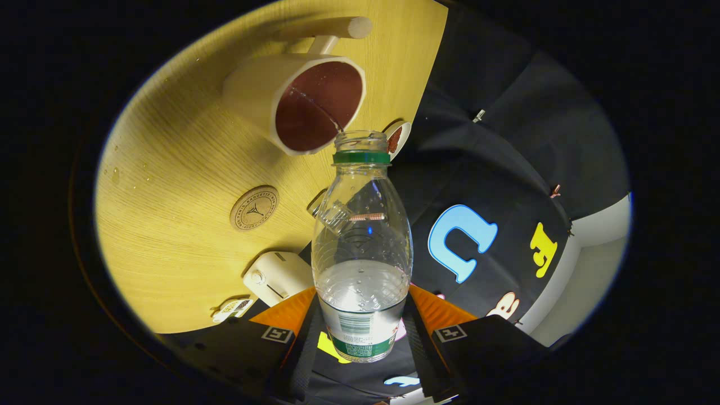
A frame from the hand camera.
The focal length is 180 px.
Estimate the camera's range to point [408, 259]. In mm, please. Roughly is fine.
Answer:
102
Can you estimate how far point [286, 212] is from point [238, 188]? In mm, please. Roughly is fine.
Answer:
155
How far apart are point [325, 319] and point [397, 186] in real space, point to point? In mm, please. Roughly is fine.
Answer:
669
From this vantage point, how far off is point [215, 230]? In mm, please. Roughly is fine.
Answer:
196
nearer the camera? point [238, 188] or point [477, 210]
Answer:
point [238, 188]
